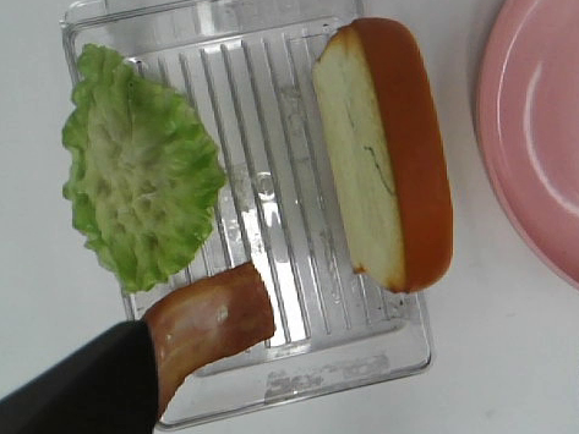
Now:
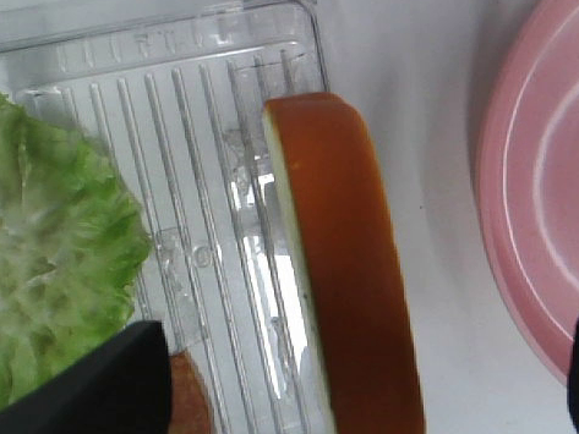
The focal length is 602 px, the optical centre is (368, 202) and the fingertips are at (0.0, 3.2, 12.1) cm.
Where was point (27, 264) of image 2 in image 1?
[137, 184]
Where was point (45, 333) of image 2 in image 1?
[152, 236]
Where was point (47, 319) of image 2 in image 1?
[152, 227]
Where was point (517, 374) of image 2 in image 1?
[517, 274]
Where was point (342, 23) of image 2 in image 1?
[371, 5]
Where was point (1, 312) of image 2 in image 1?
[125, 213]
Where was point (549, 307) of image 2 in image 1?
[540, 216]
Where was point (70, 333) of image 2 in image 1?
[168, 240]
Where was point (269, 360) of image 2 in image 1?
[318, 265]
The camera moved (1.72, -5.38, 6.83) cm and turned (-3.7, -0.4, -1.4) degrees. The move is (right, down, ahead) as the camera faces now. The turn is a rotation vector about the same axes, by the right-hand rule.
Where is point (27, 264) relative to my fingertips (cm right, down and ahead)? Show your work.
Same point in image 1: (137, 184)
Lens distortion: small
Corrected for the turn = (137, 184) rotated by (3.7, 0.4, 1.4) degrees = (142, 139)
Shift in y = 139 - 264 = -125 px
Pixels from centre = 139 - 202 = -63 px
Depth = (focal length × move down - pixels from centre × move ahead) / shift = (602 × (-5.38) - (-63) × 6.83) / (-125) = (-3238.76 - (-430.29)) / (-125) = -2808.47 / (-125) = 22.5 cm
Right of the camera = (x - centre x) × depth / focal length = (27 - 368) × 22.5 / 602 = -12.7 cm
Down from the camera = (y - centre y) × depth / focal length = (264 - 202) × 22.5 / 602 = 2.3 cm
Offset = (right, down, depth) - fingertips = (-12.7, 2.3, 22.5) - (0.0, 3.2, 12.1) = (-12.7, -0.9, 10.4) cm
Would closing now pinch that exact spot? no
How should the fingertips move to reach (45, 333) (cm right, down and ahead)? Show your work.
Same point in image 1: (152, 236)
Lens distortion: small
Corrected for the turn = (152, 236) rotated by (3.7, 0.4, 1.4) degrees = (157, 192)
Shift in y = 192 - 333 = -141 px
Pixels from centre = 192 - 202 = -10 px
Depth = (focal length × move down - pixels from centre × move ahead) / shift = (602 × (-5.38) - (-10) × 6.83) / (-141) = (-3238.76 - (-68.3)) / (-141) = -3170.46 / (-141) = 22.5 cm
Right of the camera ≈ -11.9 cm
Down from the camera ≈ 4.8 cm
Offset = (right, down, depth) - fingertips = (-11.9, 4.8, 22.5) - (0.0, 3.2, 12.1) = (-11.9, 1.6, 10.4) cm
Would closing now pinch that exact spot? no
